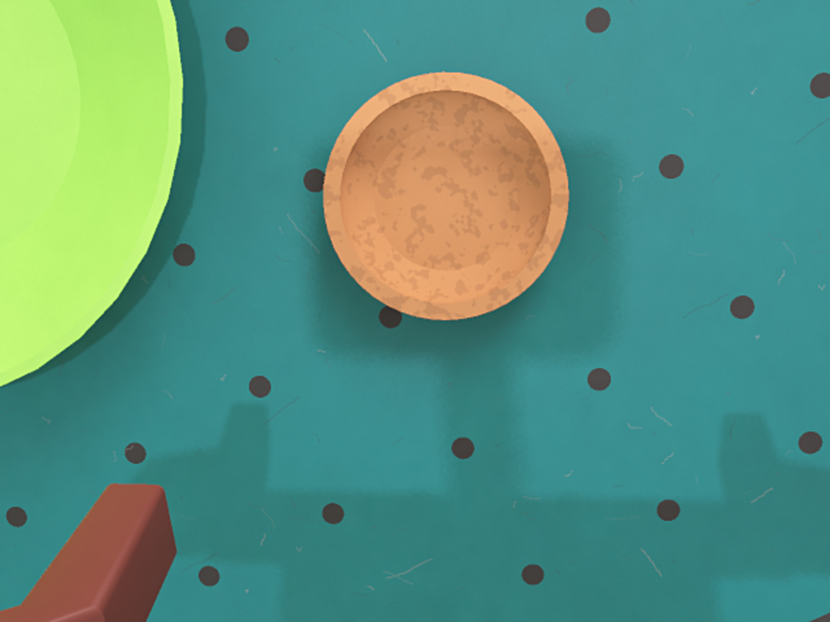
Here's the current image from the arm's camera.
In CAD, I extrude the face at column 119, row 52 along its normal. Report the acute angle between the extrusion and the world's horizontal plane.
55 degrees
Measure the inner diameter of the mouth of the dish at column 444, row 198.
0.054 m
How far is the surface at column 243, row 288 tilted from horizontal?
0 degrees
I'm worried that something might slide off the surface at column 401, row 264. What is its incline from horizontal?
31 degrees
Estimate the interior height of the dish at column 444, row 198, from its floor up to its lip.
0.008 m
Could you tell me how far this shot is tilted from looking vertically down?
9 degrees
